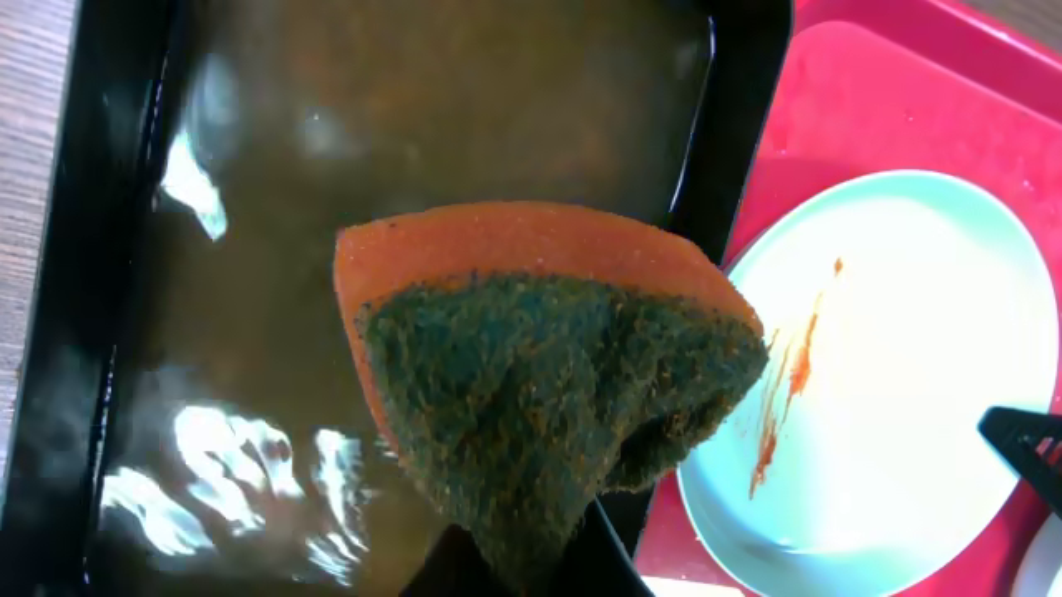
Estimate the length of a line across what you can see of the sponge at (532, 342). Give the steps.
Real span ≈ 5.6 cm
Endpoints: (411, 214), (658, 476)
Span in pixels = √((658 − 411)² + (476 − 214)²) = 360 px
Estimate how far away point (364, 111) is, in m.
0.175
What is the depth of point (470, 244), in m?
0.072
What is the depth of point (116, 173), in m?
0.156
